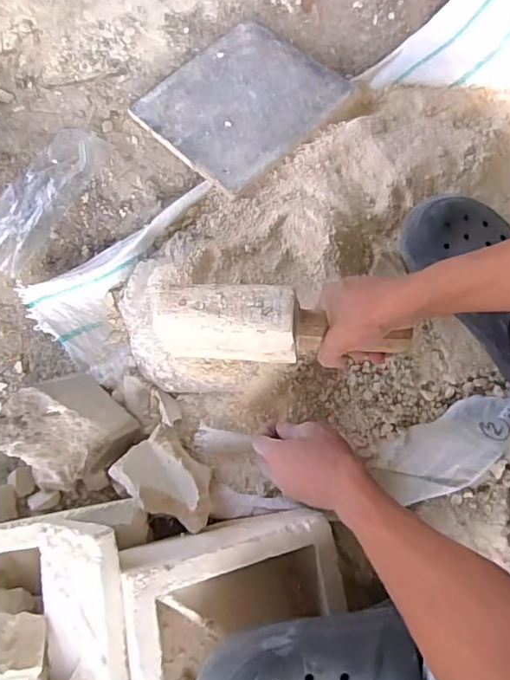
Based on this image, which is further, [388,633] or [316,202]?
[316,202]

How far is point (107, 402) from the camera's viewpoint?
0.60 metres

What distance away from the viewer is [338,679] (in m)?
0.42

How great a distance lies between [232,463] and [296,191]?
34.5 centimetres

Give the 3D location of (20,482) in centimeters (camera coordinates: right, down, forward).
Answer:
(-27.7, 16.6, 62.4)

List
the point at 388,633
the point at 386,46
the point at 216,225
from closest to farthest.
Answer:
the point at 388,633, the point at 216,225, the point at 386,46

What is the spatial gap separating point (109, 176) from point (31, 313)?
9.05 inches

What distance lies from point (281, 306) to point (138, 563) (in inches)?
10.34

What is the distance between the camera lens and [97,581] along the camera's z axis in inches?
17.84

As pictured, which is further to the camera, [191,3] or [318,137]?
[191,3]

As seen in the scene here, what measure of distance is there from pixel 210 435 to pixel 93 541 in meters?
0.17

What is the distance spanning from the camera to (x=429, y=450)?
1.880 feet

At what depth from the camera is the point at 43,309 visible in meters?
0.64

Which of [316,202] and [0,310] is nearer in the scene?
[316,202]

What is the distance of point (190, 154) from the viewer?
2.259ft

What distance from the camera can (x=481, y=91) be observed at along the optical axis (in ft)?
2.32

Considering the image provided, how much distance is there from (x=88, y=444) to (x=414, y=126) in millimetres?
571

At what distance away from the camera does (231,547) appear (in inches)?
18.75

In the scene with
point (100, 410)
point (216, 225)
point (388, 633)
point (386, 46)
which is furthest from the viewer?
point (386, 46)

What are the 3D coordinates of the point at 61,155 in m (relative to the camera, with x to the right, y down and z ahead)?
(-0.281, -0.270, 0.720)

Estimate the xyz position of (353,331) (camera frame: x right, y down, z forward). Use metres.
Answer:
(0.091, -0.009, 0.469)

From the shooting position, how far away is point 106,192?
71.4 cm

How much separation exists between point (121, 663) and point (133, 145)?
0.63 m
